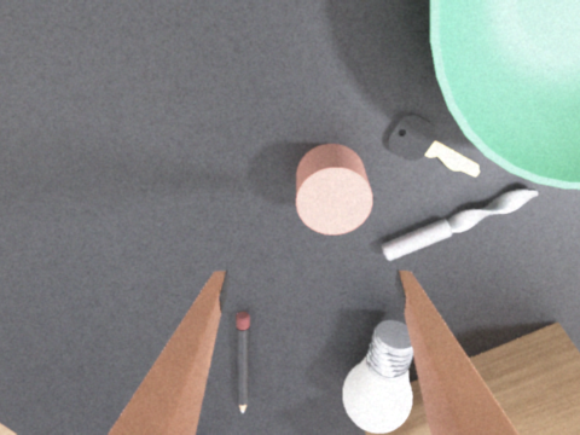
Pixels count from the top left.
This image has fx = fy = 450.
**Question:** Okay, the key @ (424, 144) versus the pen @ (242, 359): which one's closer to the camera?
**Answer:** The key.

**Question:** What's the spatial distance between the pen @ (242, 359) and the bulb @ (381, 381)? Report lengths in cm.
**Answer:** Approx. 9.0cm.

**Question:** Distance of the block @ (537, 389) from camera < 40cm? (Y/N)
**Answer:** Y.

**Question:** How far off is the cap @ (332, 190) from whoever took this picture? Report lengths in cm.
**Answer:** Approx. 20.9cm.

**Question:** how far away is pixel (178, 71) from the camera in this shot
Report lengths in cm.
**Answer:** Approx. 21.3cm.

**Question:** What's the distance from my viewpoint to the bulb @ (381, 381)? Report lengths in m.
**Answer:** Approx. 0.268m.

